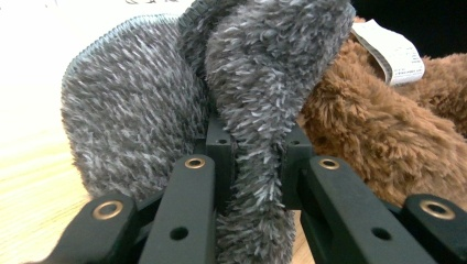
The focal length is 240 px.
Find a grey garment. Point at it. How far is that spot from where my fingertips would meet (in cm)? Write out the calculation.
Where the fingertips would meet: pixel (244, 121), depth ≈ 10.8 cm
Grey garment: pixel (134, 112), depth ≈ 10.2 cm
Forward = object depth - fingertip depth = 10.2 - 10.8 = -0.6 cm
Right of the fingertips ≈ -4.7 cm
Down from the fingertips ≈ -0.4 cm
Straight-line distance = sqrt(forward^2 + right^2 + down^2) = sqrt((-0.6)^2 + (-4.7)^2 + (-0.4)^2) = 4.8 cm
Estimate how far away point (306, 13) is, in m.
0.086
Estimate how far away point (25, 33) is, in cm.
28.8
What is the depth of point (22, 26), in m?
0.296
